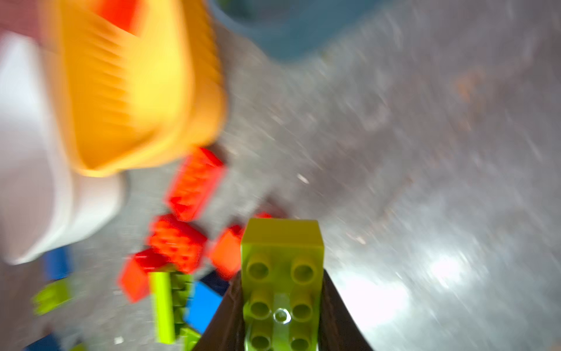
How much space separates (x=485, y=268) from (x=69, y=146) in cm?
35.7

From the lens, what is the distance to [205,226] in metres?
0.216

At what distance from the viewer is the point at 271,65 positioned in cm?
18.9

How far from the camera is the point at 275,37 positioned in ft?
0.402

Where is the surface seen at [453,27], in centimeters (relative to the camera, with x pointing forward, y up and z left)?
(13.9, 9.5, -12.5)

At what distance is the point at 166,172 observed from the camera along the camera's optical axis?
0.238 m

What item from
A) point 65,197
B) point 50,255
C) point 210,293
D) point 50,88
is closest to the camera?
point 210,293

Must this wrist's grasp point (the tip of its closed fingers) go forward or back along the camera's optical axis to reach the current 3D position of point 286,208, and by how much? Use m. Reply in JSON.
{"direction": "forward", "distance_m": 0.087}

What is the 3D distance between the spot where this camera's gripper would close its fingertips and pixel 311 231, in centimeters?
3.4

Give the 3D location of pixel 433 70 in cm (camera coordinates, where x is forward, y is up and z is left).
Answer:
(14.3, 6.8, -11.4)

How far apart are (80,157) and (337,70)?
251 mm

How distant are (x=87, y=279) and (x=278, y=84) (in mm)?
379

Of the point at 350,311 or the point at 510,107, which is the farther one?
the point at 350,311

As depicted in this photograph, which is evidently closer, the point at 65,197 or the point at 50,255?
the point at 65,197

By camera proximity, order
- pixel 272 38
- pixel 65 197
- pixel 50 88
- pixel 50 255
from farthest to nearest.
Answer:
pixel 50 255 → pixel 50 88 → pixel 65 197 → pixel 272 38

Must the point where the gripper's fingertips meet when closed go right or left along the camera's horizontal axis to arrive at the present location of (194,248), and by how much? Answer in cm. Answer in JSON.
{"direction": "left", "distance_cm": 8.1}

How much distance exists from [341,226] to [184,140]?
148mm

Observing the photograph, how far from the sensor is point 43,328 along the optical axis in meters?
0.335

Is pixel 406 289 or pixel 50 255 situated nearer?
pixel 406 289

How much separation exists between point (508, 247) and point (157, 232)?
29.4 cm

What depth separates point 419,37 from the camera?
146 millimetres

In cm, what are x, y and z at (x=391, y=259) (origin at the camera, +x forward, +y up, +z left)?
(15.0, -6.3, -8.7)

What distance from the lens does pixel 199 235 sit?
8.28 inches

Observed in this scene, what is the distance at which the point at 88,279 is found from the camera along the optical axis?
0.292 m

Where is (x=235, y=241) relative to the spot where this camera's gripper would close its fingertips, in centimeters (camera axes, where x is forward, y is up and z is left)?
(8.8, -1.1, 3.8)

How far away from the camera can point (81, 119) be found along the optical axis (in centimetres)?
20.3

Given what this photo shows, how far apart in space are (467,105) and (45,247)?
16.30 inches
